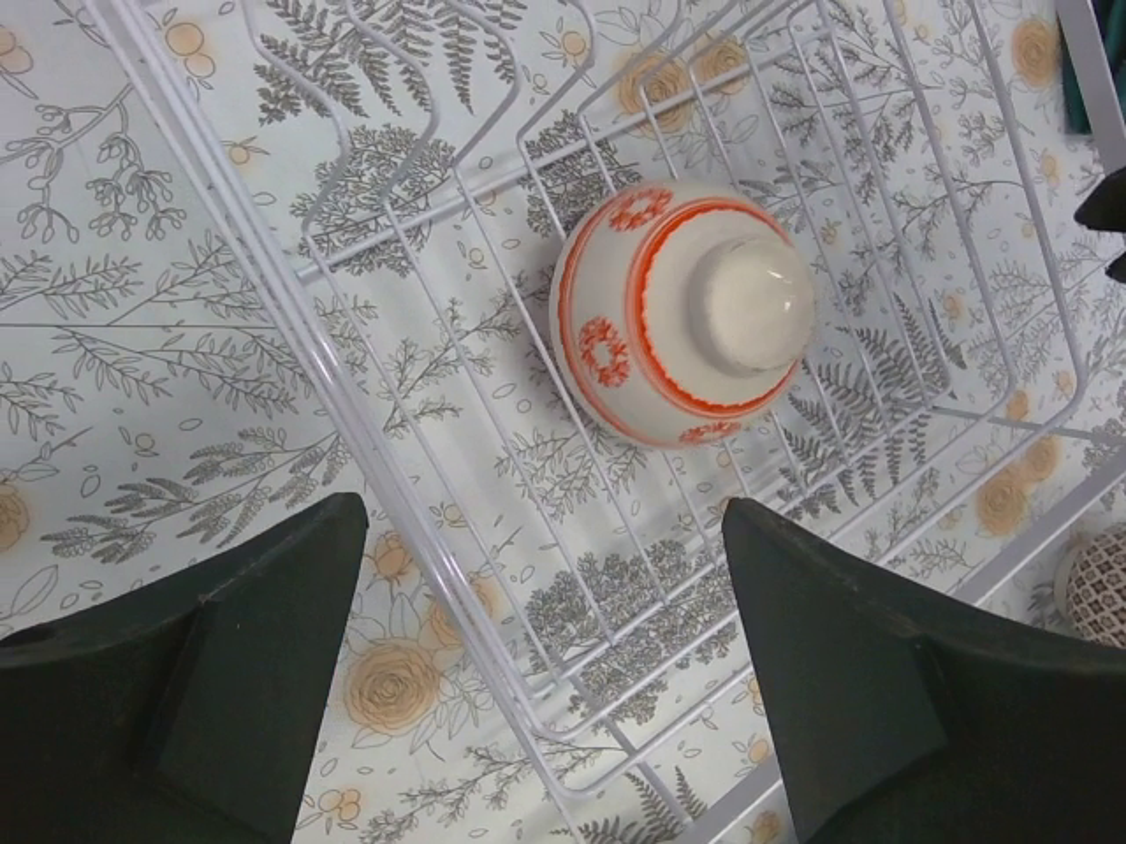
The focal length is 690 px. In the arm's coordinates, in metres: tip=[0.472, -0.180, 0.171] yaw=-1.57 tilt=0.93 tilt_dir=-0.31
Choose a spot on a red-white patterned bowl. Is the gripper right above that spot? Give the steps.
Red-white patterned bowl: pixel (687, 319)
Where the gripper would land: (414, 470)
Gap right in the image ≈ 0.079 m
Gap up in the image ≈ 0.056 m
Image right, in the arm's axes = (cos(yaw), sin(yaw)) = (cos(-1.57), sin(-1.57)) = (0.001, -1.000)
Image up, in the arm's axes = (-sin(yaw), cos(yaw)) = (1.000, 0.001)
Move = gap right × image right + gap up × image up = 0.079 × (0.001, -1.000) + 0.056 × (1.000, 0.001) = (0.056, -0.079) m
Goal = tip + move = (0.472, -0.180) + (0.056, -0.079) = (0.528, -0.259) m
Length of the move = √(0.056² + (-0.079)²) = 0.097 m
Lined up (within 0.02 m)? 0.097 ≥ 0.02, so no
